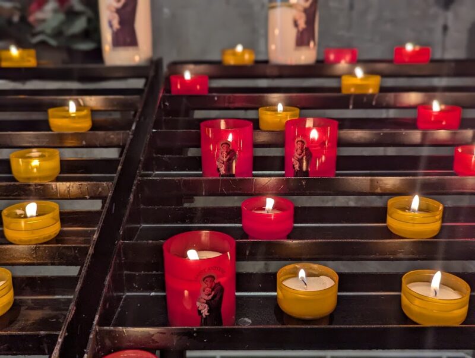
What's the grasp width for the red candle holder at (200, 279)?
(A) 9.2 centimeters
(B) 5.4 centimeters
B
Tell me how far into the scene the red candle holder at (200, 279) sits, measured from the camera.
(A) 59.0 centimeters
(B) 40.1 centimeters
A
